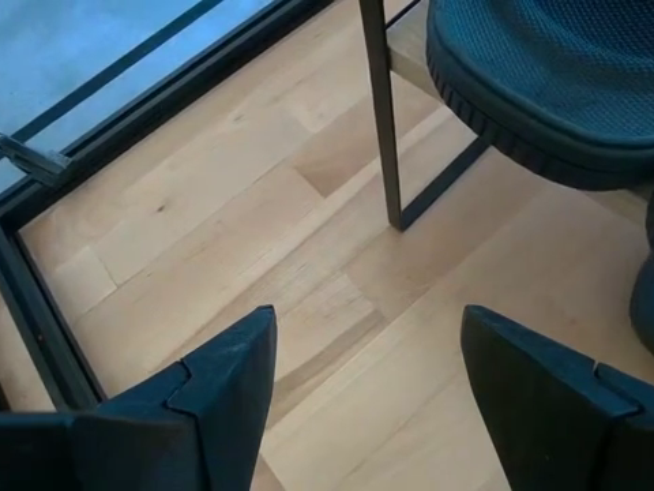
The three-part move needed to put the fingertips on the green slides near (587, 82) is 6 cm right, 6 cm up and 2 cm forward.
